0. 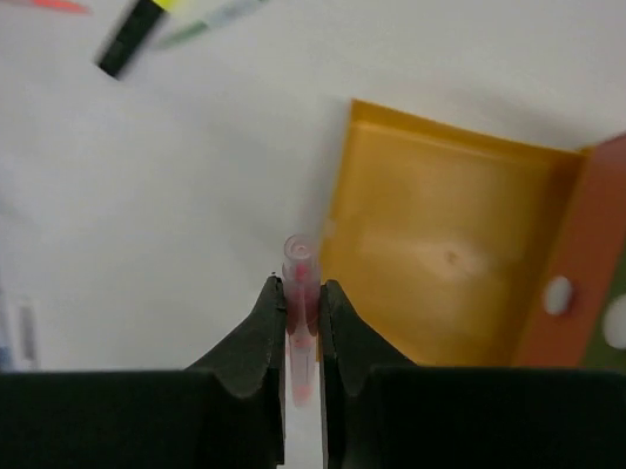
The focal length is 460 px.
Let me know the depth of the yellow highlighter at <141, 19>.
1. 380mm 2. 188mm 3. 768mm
1. 380mm
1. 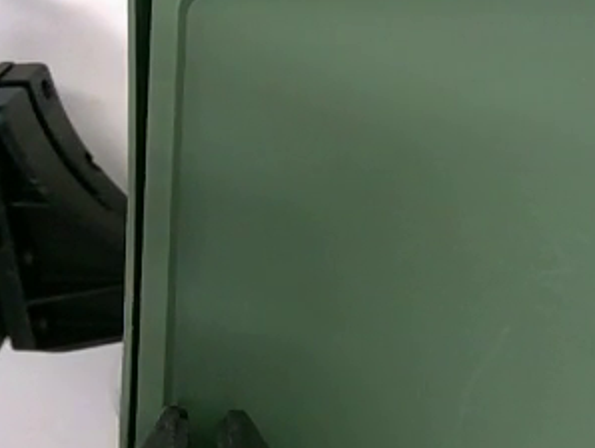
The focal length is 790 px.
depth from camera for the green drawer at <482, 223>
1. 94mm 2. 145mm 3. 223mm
2. 145mm
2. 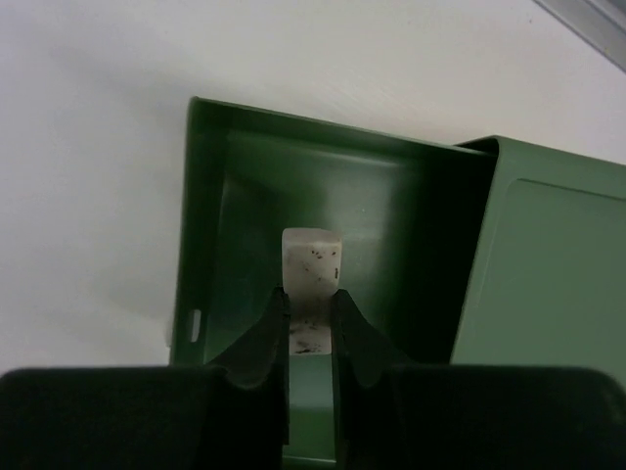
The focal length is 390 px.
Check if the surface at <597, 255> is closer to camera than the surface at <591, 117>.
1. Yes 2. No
1. Yes
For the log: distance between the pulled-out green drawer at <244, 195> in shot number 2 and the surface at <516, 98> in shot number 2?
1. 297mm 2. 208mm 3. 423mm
1. 297mm
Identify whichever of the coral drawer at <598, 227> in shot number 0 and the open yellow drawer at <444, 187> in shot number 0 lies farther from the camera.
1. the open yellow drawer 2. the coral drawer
1. the open yellow drawer
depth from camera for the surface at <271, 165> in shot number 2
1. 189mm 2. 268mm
1. 189mm
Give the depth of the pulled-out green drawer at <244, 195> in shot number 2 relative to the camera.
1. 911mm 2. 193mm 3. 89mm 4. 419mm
2. 193mm
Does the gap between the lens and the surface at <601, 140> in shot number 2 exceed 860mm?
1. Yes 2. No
2. No
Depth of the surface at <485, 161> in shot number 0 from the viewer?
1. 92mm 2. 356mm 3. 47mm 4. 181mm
2. 356mm
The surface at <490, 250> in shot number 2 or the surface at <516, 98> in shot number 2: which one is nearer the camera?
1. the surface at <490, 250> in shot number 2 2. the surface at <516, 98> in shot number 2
1. the surface at <490, 250> in shot number 2
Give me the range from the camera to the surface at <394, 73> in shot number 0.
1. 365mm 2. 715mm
1. 365mm
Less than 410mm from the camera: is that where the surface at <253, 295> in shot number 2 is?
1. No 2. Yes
2. Yes
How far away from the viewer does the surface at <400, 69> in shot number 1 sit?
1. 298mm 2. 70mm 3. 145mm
3. 145mm
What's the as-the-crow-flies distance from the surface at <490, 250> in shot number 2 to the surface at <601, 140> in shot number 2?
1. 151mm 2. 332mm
2. 332mm
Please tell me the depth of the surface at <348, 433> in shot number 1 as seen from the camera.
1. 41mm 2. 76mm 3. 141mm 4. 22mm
3. 141mm
